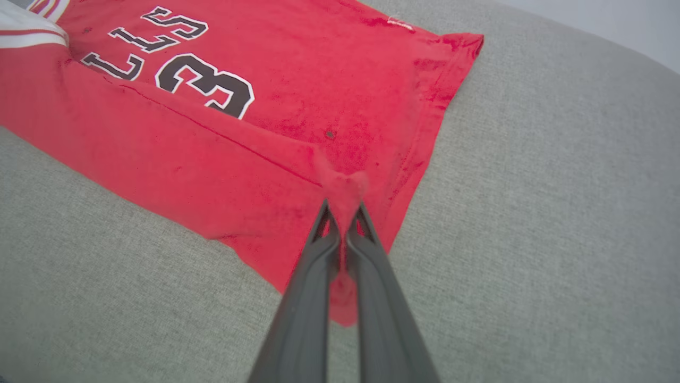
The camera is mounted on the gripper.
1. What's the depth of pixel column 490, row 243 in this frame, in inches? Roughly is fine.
Roughly 7 inches.
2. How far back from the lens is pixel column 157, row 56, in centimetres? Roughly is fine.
Looks like 22 centimetres.
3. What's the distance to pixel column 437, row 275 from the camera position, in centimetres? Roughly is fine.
Pixel column 437, row 275 sits about 16 centimetres away.
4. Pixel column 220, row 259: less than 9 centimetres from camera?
no
